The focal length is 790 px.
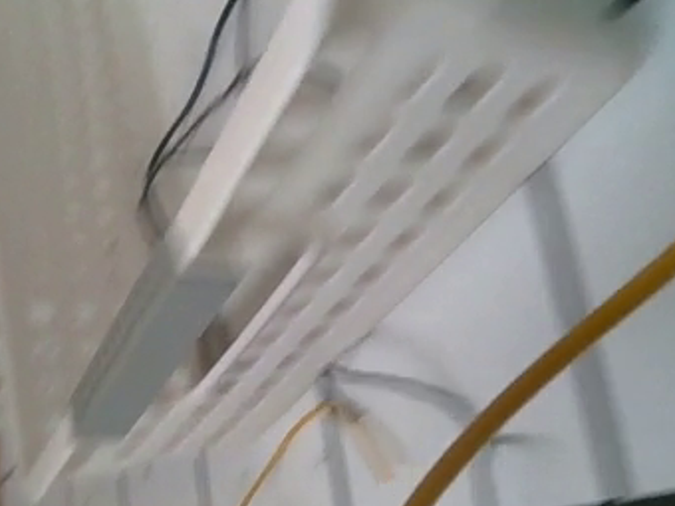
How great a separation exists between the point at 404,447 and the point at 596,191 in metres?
0.088

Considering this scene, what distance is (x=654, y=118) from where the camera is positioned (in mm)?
161

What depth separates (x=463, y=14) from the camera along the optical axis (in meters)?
0.130

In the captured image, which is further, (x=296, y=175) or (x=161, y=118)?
(x=161, y=118)

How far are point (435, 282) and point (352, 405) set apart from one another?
0.051 metres

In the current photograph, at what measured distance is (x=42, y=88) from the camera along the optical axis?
1.133 ft

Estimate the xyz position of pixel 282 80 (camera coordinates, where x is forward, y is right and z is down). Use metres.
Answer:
(0.117, -0.008, -0.025)

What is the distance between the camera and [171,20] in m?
0.364

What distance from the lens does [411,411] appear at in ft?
0.698

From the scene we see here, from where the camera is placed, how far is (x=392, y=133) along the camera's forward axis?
14.7 cm

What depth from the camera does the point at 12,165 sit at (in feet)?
1.022

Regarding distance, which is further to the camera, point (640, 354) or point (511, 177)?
point (511, 177)

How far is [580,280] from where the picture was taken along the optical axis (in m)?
0.171

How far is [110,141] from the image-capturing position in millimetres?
344

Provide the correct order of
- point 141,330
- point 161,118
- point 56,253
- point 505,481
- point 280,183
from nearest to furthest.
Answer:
1. point 280,183
2. point 141,330
3. point 505,481
4. point 56,253
5. point 161,118

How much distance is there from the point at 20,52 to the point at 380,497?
0.256 m

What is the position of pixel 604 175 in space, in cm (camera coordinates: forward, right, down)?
(16.9, 5.6, -1.6)

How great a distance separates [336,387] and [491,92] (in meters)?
0.120

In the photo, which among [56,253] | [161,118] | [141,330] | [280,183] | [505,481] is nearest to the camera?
[280,183]

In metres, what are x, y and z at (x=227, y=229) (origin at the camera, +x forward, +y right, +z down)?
(0.139, -0.019, -0.004)

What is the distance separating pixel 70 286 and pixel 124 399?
0.121 meters

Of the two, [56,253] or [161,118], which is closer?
[56,253]

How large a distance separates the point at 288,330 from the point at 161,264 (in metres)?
0.059
